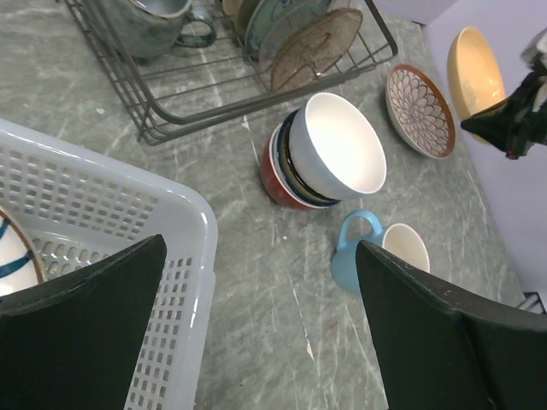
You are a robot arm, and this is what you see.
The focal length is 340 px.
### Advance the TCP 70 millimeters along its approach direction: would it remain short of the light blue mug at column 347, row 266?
Yes.

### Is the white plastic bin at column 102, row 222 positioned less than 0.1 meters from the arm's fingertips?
No.

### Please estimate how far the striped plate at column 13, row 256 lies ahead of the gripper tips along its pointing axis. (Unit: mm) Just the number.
41

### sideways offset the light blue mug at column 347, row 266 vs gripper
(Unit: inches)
right by 4.0

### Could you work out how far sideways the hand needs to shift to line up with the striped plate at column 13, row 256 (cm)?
left by 18.2

